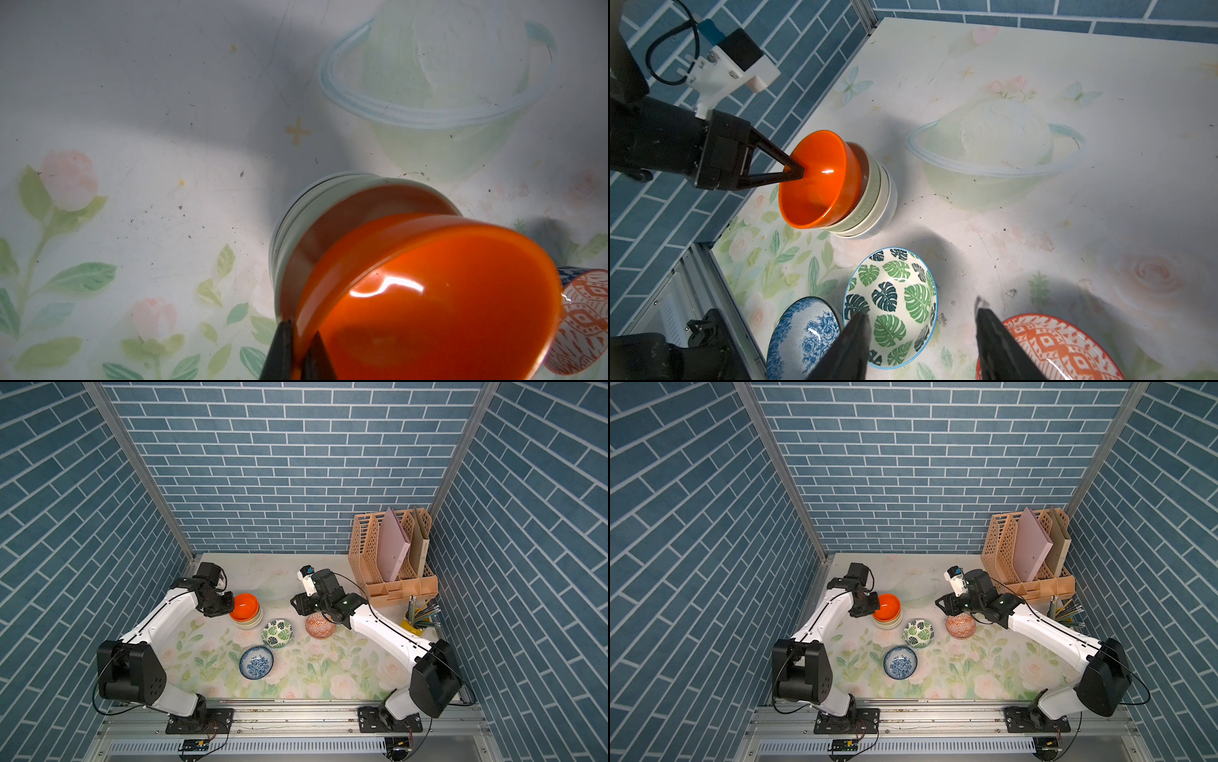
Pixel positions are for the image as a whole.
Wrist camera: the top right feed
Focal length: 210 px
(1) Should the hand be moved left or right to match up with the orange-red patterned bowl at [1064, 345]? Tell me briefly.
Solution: It's right for the orange-red patterned bowl at [1064, 345].
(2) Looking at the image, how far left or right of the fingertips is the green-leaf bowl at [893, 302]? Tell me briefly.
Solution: Maybe 3.3 cm to the left.
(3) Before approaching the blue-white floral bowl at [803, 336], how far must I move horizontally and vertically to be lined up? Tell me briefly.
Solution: Translate 16.6 cm to the left and 22.1 cm down.
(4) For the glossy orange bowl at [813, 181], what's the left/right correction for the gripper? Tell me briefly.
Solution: Maybe 14.7 cm to the left.
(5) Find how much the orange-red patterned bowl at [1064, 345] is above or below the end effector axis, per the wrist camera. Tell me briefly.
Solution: It's 13.1 cm down.
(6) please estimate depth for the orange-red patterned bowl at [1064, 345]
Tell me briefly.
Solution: 21.2 cm, roughly.
